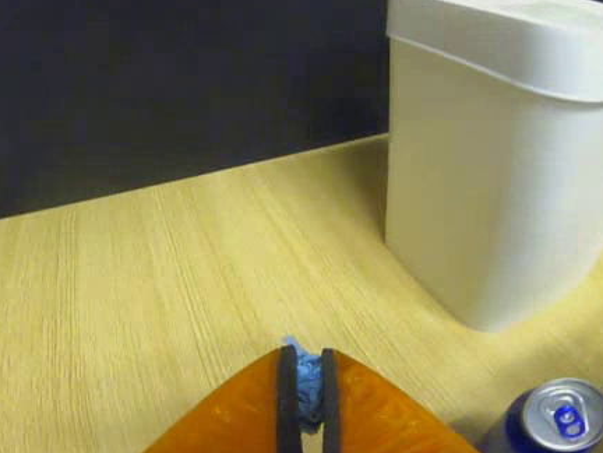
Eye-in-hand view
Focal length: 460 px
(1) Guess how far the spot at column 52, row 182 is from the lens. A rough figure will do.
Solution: It's about 56 cm away.
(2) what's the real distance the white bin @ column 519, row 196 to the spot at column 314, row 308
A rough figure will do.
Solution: Best guess: 25 cm.
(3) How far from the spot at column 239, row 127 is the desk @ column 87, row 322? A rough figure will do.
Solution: I get 36 cm.
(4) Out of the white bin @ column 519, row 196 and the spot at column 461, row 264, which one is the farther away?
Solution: Farther: the spot at column 461, row 264
